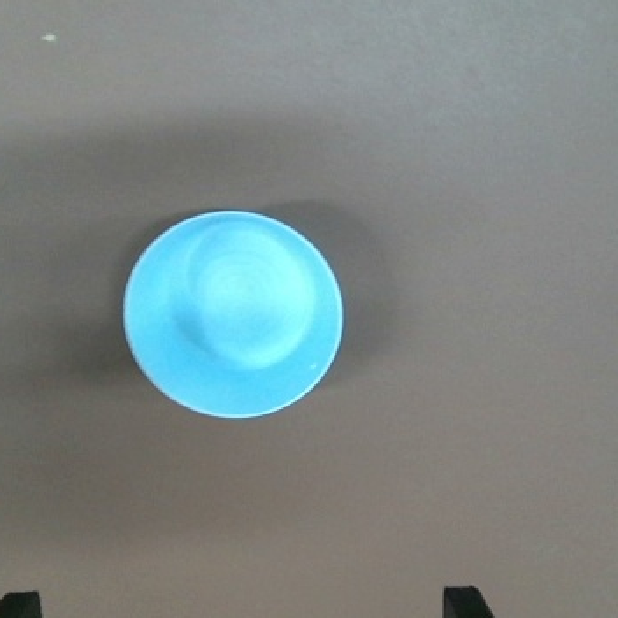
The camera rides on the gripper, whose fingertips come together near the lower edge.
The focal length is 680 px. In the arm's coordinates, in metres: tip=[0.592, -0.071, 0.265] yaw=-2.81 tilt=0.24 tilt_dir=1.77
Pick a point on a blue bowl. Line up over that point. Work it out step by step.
Blue bowl: at (232, 297)
Going straight down, the gripper lands at: (279, 298)
Offset right in the image ≈ -0.029 m
Offset up in the image ≈ 0.002 m
Image right, in the arm's axes = (cos(yaw), sin(yaw)) = (cos(-2.81), sin(-2.81)) = (-0.946, -0.326)
Image up, in the arm's axes = (-sin(yaw), cos(yaw)) = (0.326, -0.946)
Move = offset right × image right + offset up × image up = -0.029 × (-0.946, -0.326) + 0.002 × (0.326, -0.946) = (0.028, 0.008) m
New position = tip + move = (0.592, -0.071) + (0.028, 0.008) = (0.620, -0.063) m
Distance to move = √(0.028² + 0.008²) = 0.029 m
Lined up to begin with (within 0.02 m)? 0.029 ≥ 0.02, so no
